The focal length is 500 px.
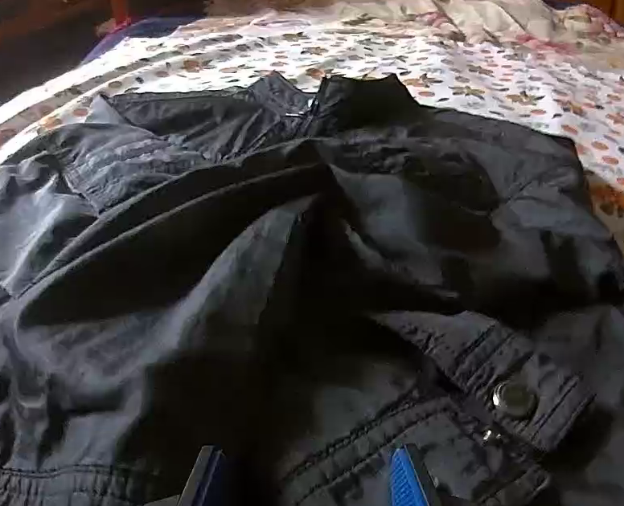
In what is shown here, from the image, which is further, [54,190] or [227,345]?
[54,190]

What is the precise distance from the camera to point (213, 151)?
41.1 centimetres

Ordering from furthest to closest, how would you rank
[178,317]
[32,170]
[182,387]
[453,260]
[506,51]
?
[506,51], [32,170], [453,260], [178,317], [182,387]

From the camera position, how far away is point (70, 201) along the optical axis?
33.8 centimetres

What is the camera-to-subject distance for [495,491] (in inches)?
5.12

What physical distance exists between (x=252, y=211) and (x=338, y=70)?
21.15 inches

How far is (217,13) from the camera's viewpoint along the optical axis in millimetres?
1320

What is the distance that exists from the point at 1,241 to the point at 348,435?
29.0cm

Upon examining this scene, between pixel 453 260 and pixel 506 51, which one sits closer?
pixel 453 260

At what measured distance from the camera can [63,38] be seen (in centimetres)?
144.6

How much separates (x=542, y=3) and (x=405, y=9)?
429 mm

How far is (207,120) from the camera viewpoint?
0.473 metres

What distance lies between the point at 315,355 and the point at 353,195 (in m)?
0.096

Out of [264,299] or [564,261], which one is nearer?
[264,299]

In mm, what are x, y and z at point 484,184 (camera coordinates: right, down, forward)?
(114, -48, 314)

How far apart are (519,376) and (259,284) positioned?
0.106m

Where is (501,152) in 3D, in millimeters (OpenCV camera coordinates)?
(141, -80, 351)

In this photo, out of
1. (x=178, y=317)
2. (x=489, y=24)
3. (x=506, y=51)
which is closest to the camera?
(x=178, y=317)

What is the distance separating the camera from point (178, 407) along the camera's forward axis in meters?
0.130

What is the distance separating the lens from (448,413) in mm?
160

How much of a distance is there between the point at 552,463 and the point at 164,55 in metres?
0.851

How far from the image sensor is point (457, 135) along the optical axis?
16.15 inches

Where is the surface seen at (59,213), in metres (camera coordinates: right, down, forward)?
(-0.176, -0.033, 0.316)
